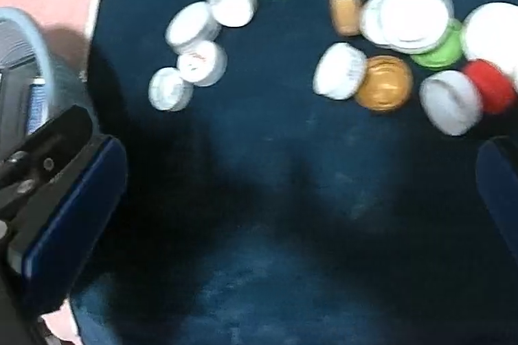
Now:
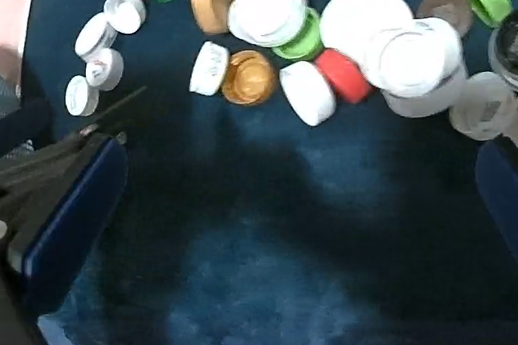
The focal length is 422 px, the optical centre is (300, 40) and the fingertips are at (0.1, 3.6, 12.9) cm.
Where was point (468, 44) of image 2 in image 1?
out of view
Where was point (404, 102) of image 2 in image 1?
out of view
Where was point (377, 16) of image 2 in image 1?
out of view
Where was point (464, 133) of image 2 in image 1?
out of view
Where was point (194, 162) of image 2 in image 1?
[319, 168]
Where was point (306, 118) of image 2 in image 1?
[446, 128]
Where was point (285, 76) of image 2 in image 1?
[429, 84]
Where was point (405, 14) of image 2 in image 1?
out of view
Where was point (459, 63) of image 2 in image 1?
out of view
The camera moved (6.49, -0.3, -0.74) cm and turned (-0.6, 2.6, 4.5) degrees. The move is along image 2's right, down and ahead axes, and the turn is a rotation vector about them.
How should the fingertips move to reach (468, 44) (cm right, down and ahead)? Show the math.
Same point in image 1: out of view, so can't triangulate
Depth ~ 19.8 cm
Right of the camera ~ 8.3 cm
Down from the camera ~ 0.2 cm
From the fingertips = (right, down, depth) - fingertips = (8.3, 0.2, 19.8) - (0.1, 3.6, 12.9) = (8.2, -3.4, 6.9) cm
Is that point where the fingertips would close? no
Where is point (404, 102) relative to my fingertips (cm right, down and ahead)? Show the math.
Same point in image 1: out of view, so can't triangulate
Depth ~ 19.2 cm
Right of the camera ~ 4.9 cm
Down from the camera ~ 2.9 cm
From the fingertips = (right, down, depth) - fingertips = (4.9, 2.9, 19.2) - (0.1, 3.6, 12.9) = (4.8, -0.7, 6.3) cm
Is that point where the fingertips would close? no
